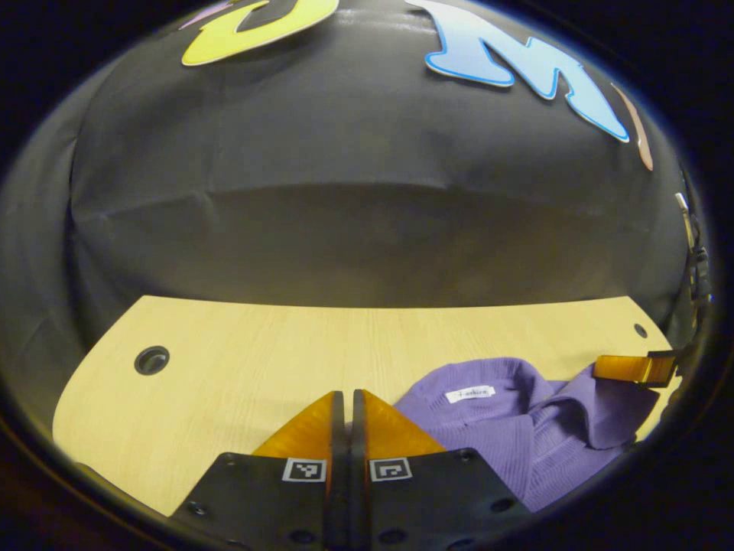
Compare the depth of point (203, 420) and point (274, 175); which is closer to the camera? Point (203, 420).
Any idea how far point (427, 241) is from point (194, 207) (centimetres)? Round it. ~34 centimeters.
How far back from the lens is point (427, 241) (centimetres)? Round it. ~31 centimeters.
